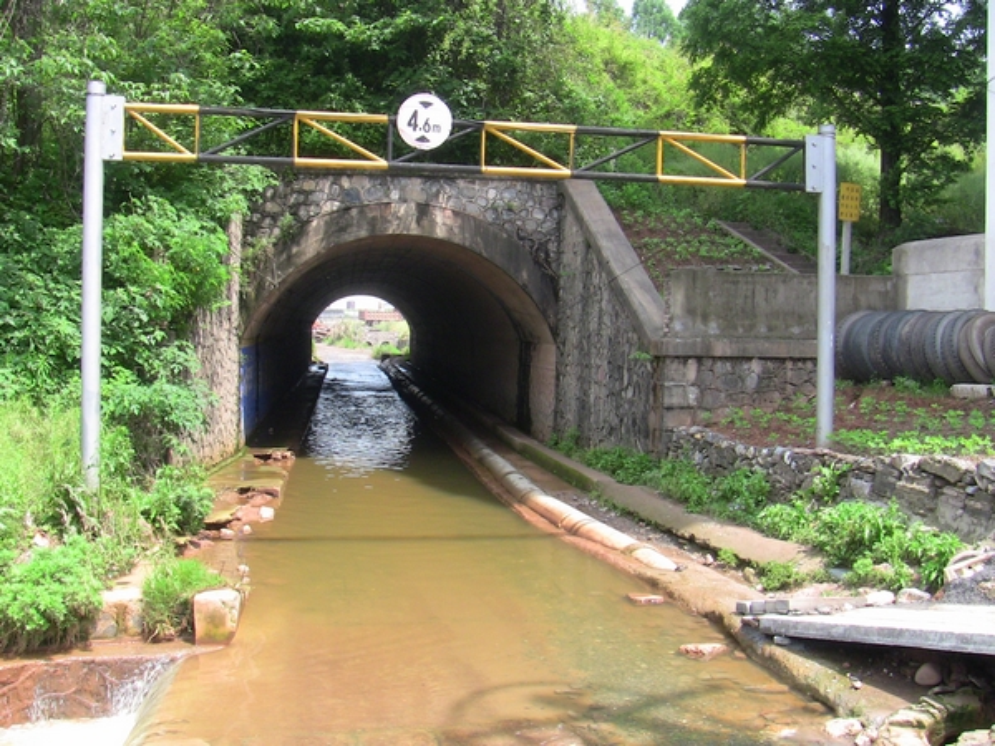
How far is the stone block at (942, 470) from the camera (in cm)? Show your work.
Endpoints: (922, 457), (966, 477)
Physical size ~ 35.2 cm
Size in pixels = sqrt((966 - 922)**2 + (477 - 457)**2) = 48 px
Focal length ~ 950 px
Distance from the camera = focal length * physical size / size in pixels = 950 * 35.2 / 48 = 696.7 cm
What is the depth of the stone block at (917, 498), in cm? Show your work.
Endpoints: (893, 495), (935, 495)
Physical size ~ 31.0 cm
Size in pixels = 935 - 893 = 42 px
Distance from the camera = focal length * physical size / size in pixels = 950 * 31.0 / 42 = 701.2 cm
